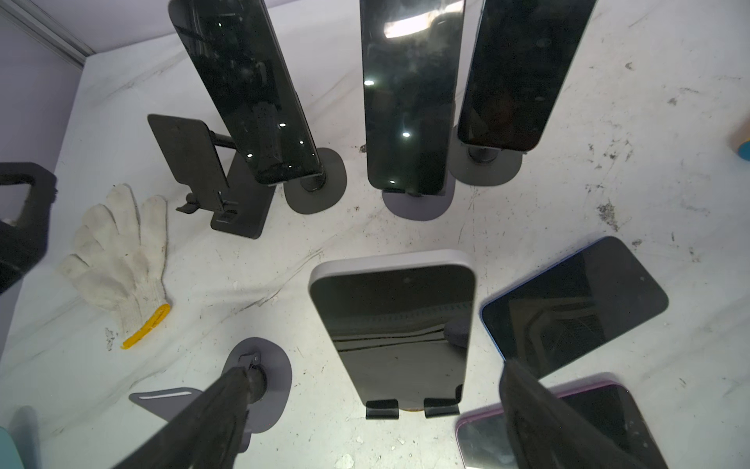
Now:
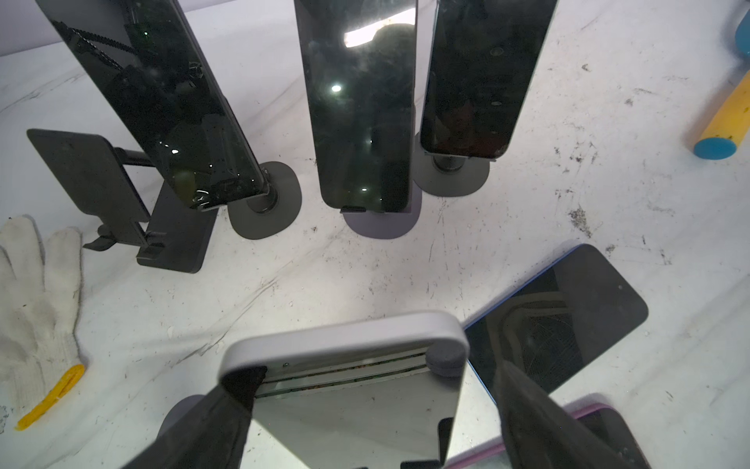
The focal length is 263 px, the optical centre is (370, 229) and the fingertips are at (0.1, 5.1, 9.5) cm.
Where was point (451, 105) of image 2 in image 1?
[490, 99]
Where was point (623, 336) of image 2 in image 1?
[640, 323]
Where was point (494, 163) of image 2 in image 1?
[526, 157]
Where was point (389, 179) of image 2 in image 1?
[427, 165]
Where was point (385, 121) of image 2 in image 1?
[427, 115]
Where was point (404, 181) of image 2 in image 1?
[441, 167]
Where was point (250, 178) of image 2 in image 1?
[309, 159]
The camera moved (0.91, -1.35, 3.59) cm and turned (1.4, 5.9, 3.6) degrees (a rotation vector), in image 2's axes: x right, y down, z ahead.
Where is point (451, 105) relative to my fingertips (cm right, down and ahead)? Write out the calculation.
Same point in image 1: (490, 99)
Lens distortion: small
With the camera's turn undone = (490, 99) rotated by (-1.4, -5.9, -3.6) degrees = (450, 106)
Shift in x = 450 - 451 = -1 px, too small to triangulate
Depth by eye ≈ 19.8 cm
Right of the camera ≈ 6.1 cm
Down from the camera ≈ -8.6 cm
Offset = (right, down, depth) - fingertips = (6.1, -8.6, 19.8) - (0.1, 5.1, 9.5) = (6.0, -13.7, 10.3) cm
Between the fingers? no
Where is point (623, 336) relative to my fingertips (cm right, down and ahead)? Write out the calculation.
Same point in image 1: (640, 323)
Lens distortion: small
With the camera's turn undone = (640, 323) rotated by (-1.4, -5.9, -3.6) degrees = (596, 306)
Shift in y = 306 - 336 = -30 px
Pixels from centre = 306 - 229 = 77 px
Depth = (focal length × move down - pixels from centre × move ahead) / shift = (263 × (-1.35) - 77 × 3.59) / (-30) = (-355.05 - 276.43) / (-30) = -631.48 / (-30) = 21.0 cm
Right of the camera ≈ 20.3 cm
Down from the camera ≈ 8.0 cm
Offset = (right, down, depth) - fingertips = (20.3, 8.0, 21.0) - (0.1, 5.1, 9.5) = (20.2, 2.9, 11.5) cm
Between the fingers? no
